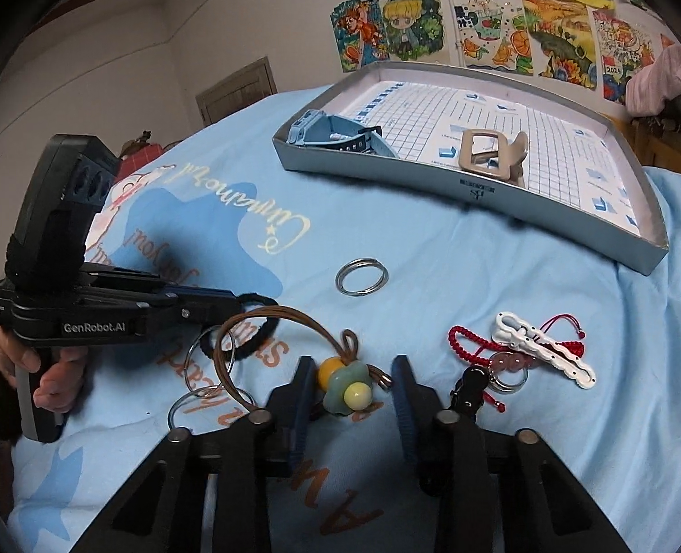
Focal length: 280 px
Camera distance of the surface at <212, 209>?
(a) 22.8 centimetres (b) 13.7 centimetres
a
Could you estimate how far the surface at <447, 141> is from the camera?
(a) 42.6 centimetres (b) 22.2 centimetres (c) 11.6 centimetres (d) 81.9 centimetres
b
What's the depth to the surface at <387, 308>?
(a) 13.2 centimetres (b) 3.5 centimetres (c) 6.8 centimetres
a
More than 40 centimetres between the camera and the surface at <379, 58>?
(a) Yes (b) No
a
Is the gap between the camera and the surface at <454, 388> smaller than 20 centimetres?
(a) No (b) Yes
b
